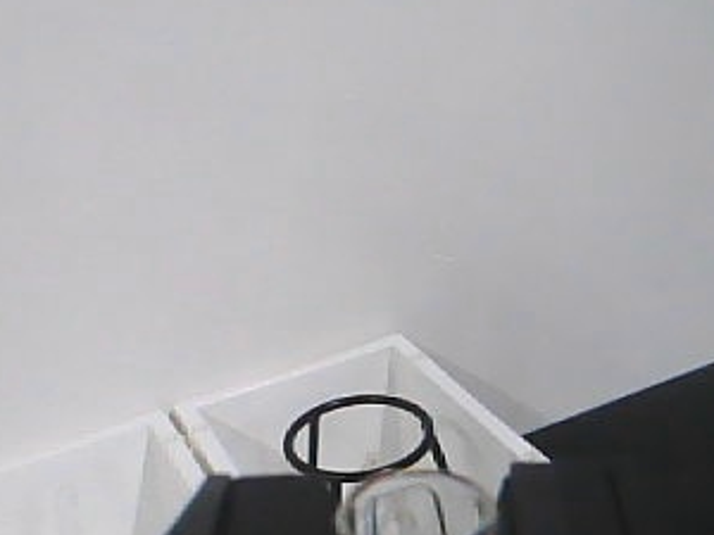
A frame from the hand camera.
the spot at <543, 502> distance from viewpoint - 0.114 metres
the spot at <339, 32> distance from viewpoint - 0.670 metres
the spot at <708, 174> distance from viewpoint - 0.827 metres
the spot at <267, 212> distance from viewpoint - 0.687 metres
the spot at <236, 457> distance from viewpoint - 0.694 metres
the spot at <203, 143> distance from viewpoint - 0.657 metres
